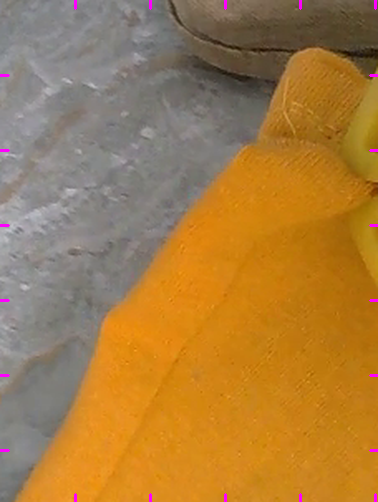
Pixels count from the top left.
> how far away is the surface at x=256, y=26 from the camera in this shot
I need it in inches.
5.6
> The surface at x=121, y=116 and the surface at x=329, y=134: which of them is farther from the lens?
surface at x=121, y=116
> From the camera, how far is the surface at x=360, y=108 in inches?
3.4
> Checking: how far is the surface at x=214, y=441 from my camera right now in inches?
4.9
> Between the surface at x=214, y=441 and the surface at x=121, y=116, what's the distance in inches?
3.4
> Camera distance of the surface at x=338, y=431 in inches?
4.8
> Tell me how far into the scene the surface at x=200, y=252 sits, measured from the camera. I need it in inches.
4.5
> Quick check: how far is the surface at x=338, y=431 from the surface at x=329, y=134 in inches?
2.1
